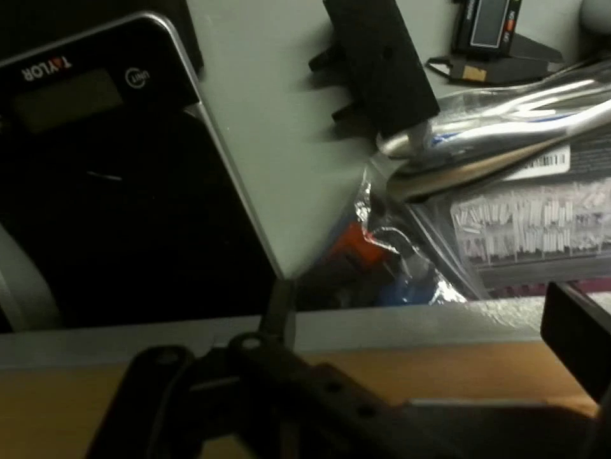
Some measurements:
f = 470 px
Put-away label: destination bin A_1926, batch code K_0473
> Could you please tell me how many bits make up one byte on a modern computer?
Eight bits
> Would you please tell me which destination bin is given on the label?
The destination bin is A_1926.
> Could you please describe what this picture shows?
A grey surface holds a black Taylor scale, a black boxy object, a digital caliper and some clear plastic bags of items, with dark gripper parts at the bottom edge.
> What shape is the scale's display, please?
Rectangular
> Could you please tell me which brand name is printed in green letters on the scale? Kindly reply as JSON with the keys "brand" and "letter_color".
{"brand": "Taylor", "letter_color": "white or light grey, not green"}
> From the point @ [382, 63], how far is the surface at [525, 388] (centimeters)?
16.4 centimetres.
